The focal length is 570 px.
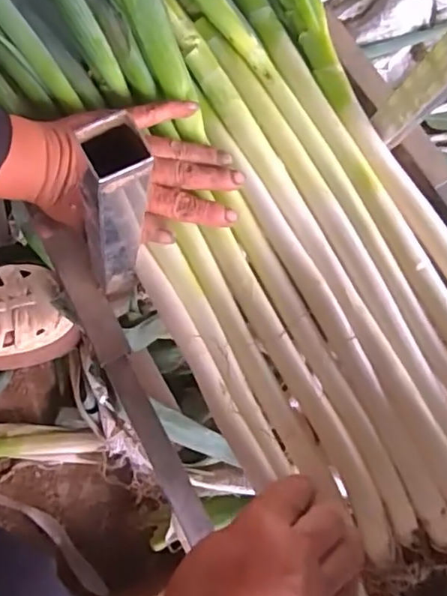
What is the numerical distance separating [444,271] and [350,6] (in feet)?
1.492

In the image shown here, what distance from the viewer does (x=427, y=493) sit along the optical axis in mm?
431

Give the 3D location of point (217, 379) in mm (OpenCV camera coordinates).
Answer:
(-8, 48, 391)

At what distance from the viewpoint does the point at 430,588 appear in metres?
0.415

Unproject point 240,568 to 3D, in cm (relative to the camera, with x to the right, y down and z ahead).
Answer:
(0.4, 13.6, 33.6)

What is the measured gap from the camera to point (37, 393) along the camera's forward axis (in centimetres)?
61.5

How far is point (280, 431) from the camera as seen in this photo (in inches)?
16.70

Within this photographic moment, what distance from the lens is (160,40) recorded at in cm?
40.4

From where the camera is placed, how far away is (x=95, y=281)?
0.421 meters

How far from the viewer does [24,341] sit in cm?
56.2

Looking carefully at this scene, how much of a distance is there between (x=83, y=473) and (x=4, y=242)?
0.258m

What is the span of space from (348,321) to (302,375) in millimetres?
53

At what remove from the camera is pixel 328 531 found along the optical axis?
36.0 cm

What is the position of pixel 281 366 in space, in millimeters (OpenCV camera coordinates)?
(36, 42, 431)

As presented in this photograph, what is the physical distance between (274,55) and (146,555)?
0.480 metres

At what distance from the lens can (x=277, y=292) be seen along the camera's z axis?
442 millimetres

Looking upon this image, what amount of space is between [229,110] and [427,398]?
25.4cm

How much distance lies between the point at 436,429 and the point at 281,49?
0.310 meters
